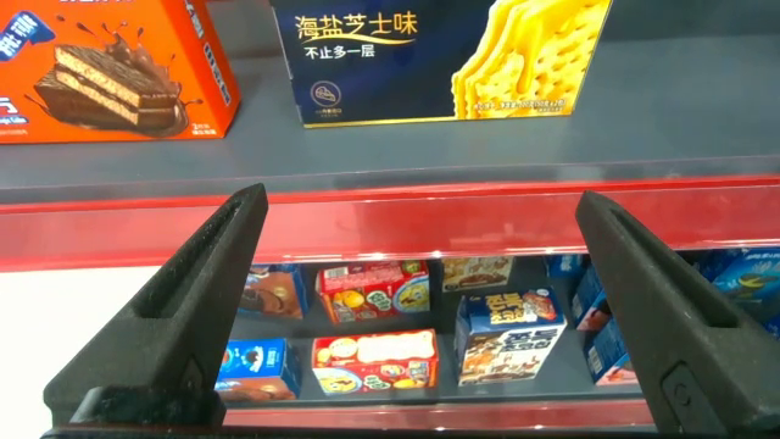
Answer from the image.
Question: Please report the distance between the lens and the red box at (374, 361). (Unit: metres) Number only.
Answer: 0.521

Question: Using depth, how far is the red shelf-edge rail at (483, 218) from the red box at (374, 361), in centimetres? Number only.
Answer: 33.9

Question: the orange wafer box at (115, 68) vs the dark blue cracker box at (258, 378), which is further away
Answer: dark blue cracker box

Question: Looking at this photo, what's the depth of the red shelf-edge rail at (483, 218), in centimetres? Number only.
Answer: 24.4

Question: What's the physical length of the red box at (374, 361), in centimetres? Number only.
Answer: 16.4

